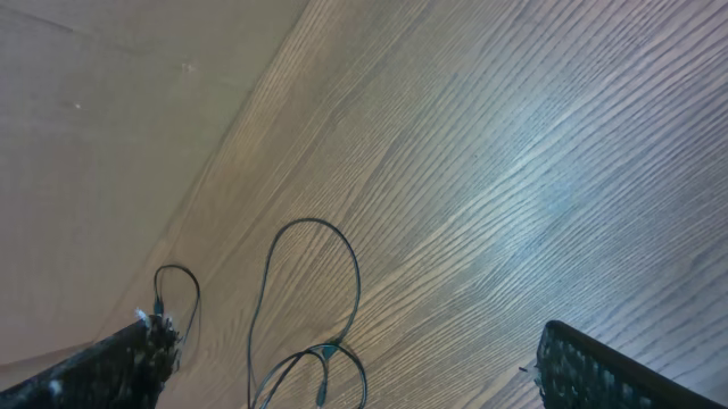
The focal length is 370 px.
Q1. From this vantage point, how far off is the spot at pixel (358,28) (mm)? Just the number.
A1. 498

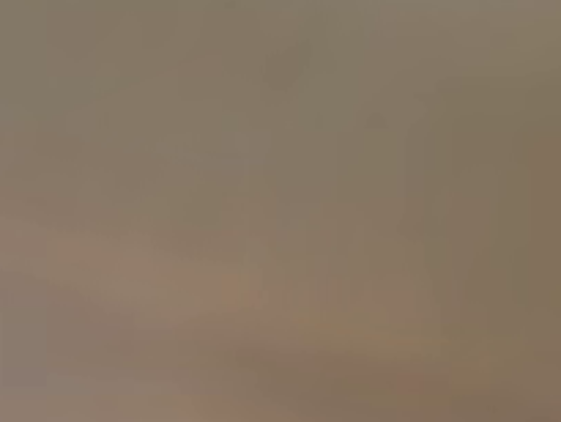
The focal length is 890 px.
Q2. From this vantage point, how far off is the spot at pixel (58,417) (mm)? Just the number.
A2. 530

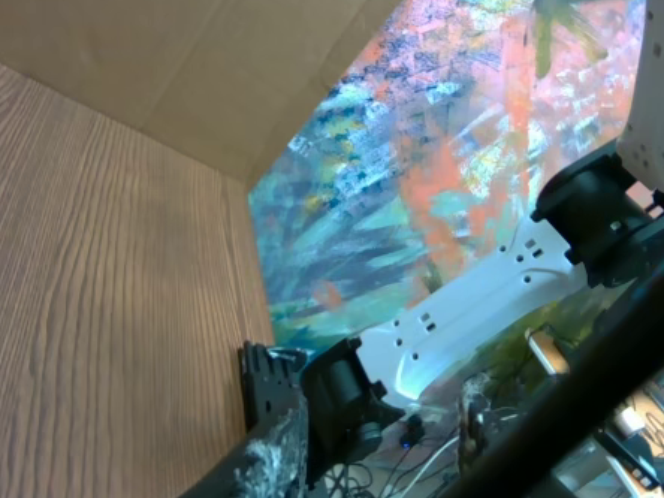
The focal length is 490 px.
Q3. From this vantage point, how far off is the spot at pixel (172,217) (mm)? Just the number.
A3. 697

